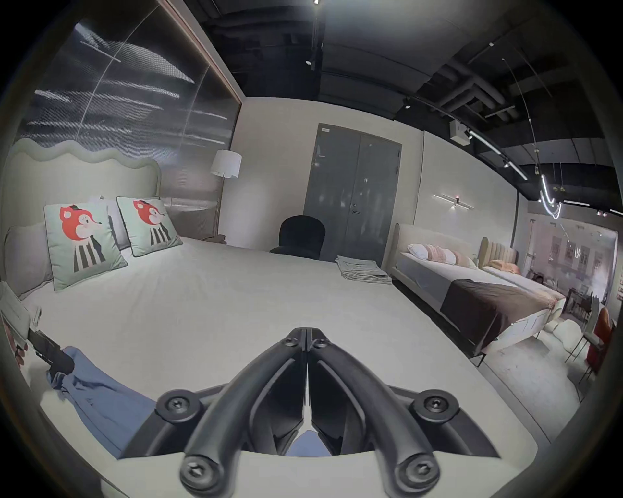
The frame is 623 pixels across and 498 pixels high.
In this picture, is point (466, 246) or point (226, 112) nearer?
point (226, 112)

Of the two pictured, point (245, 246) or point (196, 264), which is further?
point (245, 246)

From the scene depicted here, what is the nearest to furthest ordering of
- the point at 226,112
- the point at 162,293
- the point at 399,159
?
1. the point at 162,293
2. the point at 226,112
3. the point at 399,159

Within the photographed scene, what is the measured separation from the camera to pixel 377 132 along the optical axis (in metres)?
2.52

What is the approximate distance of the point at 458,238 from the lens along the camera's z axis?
9.411 feet

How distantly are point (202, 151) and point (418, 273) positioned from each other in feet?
10.28

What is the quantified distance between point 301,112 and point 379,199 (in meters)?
1.90

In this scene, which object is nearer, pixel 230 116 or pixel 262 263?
pixel 262 263

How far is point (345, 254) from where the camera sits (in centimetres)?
294.1

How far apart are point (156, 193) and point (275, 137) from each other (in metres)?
1.99

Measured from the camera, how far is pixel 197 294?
55.1 cm

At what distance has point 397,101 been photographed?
1.94 meters

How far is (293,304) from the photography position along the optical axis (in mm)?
635

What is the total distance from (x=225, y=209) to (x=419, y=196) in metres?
3.20

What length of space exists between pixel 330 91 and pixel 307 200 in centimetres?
180.0

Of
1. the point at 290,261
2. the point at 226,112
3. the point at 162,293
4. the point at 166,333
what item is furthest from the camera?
the point at 226,112

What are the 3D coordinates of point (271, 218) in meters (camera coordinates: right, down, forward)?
(-0.612, -0.489, 2.742)

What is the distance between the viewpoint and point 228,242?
108.01 inches

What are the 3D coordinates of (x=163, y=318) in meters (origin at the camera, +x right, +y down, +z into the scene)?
(-0.409, 0.190, 0.380)

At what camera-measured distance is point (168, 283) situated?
56.3cm

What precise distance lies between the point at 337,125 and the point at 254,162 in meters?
1.43

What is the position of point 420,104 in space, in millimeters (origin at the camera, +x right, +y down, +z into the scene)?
(2063, -2766, 2378)

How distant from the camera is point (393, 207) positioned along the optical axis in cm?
279.2
